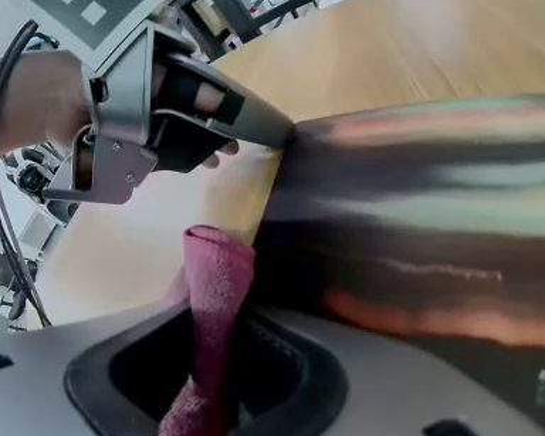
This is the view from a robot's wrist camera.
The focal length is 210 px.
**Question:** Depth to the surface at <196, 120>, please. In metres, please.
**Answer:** 0.112 metres

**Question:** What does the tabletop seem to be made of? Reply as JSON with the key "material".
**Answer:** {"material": "wood"}

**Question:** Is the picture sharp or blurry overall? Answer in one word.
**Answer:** Blurry

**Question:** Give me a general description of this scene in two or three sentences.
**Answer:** A hand wearing a gray gripper device with a patterned marker on it reaches over a light wooden table. A pinkish-red cloth is held in the dark opening of a gray gripper in the foreground, and a dark surface with blurry orange and pale green streaks lies to the right. Cables and other equipment can be seen at the left edge.

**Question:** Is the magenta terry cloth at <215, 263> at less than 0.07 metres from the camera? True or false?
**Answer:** false

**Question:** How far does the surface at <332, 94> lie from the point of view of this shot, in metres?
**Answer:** 0.184 metres

